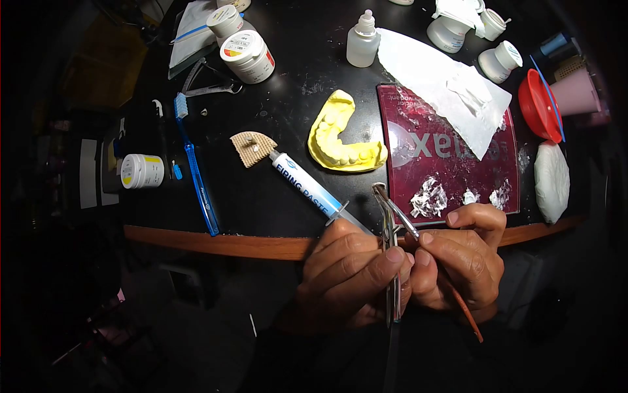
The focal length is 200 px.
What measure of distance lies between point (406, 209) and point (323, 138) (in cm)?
10.1

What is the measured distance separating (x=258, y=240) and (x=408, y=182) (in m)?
0.16

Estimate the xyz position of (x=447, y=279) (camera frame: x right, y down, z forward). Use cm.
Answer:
(10.2, 5.8, 12.0)

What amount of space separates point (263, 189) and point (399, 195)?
0.13 m

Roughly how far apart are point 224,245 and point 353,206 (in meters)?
0.14

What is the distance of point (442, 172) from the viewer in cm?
16.9

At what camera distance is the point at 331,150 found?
0.18 m

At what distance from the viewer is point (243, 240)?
0.666 ft

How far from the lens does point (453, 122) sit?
0.516 feet

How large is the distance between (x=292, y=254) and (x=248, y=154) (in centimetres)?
11.0

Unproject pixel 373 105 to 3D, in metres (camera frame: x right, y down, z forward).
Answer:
(0.060, -0.098, 0.180)

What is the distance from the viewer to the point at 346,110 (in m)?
0.17

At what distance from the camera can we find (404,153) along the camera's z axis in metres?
0.17

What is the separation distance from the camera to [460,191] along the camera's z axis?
0.17 m

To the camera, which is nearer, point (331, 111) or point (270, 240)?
point (331, 111)

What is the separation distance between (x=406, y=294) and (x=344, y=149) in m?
0.14

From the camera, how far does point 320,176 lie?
193 millimetres

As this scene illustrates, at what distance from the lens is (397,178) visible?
17.5 centimetres

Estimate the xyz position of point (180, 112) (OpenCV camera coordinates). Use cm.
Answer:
(-16.6, -11.2, 18.8)
